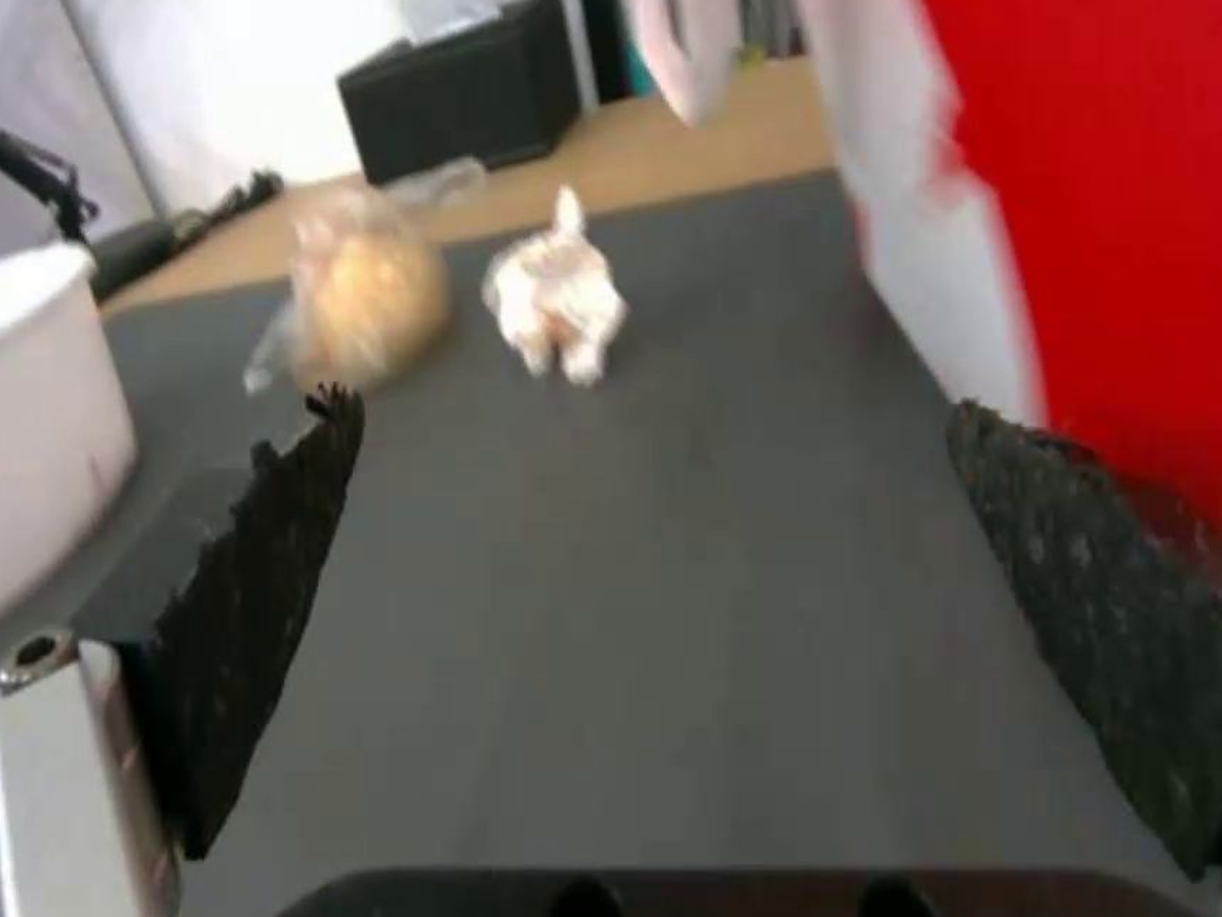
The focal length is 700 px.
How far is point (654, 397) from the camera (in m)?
0.313
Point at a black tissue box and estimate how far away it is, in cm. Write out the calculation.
Position in the image: (486, 92)
Endpoints: (352, 133), (573, 65)
Span in the image = sqrt((573 - 352)**2 + (133 - 65)**2) = 231 px
Physical span ~ 23.0 cm
Depth = focal length * physical span / span in the image = 700 * 23.0 / 231 = 69.7 cm
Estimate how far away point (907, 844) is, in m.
0.160
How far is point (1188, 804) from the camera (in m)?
0.075
